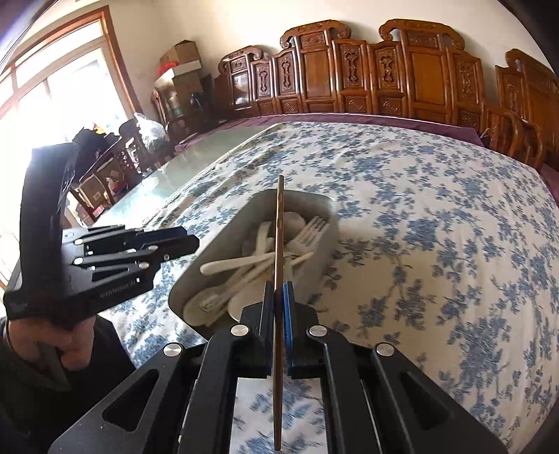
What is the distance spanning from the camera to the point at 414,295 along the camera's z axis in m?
0.192

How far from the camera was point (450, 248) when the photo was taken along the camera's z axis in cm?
21.5

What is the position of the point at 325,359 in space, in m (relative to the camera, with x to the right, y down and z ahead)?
(0.016, 0.042, 0.064)

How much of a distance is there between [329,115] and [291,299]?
4.283 feet

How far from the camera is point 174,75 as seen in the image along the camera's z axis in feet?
4.390

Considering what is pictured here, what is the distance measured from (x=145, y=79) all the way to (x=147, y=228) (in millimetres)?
2145

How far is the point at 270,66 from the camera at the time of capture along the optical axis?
124.1 centimetres

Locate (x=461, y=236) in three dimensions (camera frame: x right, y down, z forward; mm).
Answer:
(256, 1, 220)

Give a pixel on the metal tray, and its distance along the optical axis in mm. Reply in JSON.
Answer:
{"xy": [325, 241], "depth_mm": 225}

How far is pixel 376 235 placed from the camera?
265mm

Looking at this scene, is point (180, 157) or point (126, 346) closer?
point (126, 346)

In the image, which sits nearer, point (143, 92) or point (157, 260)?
point (157, 260)

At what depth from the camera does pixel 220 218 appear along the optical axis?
0.380 metres

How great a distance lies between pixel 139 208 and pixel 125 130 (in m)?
0.813

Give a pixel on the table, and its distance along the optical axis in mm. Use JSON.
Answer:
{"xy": [437, 227], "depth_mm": 245}

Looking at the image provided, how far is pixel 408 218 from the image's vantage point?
27.1 cm

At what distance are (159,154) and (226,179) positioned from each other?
1.516 metres

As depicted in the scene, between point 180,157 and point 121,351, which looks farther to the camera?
point 180,157

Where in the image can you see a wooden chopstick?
(280, 244)

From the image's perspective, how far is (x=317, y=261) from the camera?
0.709 feet
